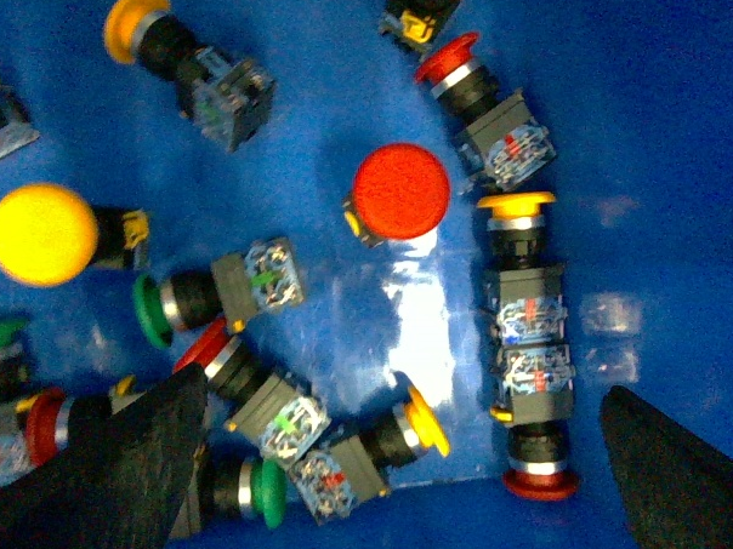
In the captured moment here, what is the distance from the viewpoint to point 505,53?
25.8 centimetres

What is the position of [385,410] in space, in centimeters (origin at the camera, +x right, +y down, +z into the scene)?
(1.0, 7.2, 25.6)

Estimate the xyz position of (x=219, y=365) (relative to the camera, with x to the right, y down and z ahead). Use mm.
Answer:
(-67, 42, 220)

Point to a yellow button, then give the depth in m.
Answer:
(427, 421), 0.228 m

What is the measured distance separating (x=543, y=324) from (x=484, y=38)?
0.505 ft

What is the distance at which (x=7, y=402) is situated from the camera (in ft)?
0.72

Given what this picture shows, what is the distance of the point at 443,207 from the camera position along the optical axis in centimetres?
19.2

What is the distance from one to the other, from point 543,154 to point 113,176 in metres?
0.22

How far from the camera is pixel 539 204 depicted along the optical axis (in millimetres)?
237

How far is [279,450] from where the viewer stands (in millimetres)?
225

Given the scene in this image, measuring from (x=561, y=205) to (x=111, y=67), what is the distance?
0.24m

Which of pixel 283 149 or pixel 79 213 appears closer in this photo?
pixel 79 213

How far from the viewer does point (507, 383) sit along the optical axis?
0.24m

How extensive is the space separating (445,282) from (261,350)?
10.3 centimetres

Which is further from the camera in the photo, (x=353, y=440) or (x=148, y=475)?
(x=353, y=440)

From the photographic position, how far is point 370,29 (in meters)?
0.26

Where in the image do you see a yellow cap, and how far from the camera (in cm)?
(43, 234), 17.6 cm

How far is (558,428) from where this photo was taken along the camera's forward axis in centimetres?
24.4

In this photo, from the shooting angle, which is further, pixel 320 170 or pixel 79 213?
pixel 320 170

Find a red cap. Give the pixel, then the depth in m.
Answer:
(401, 193), 0.188 m
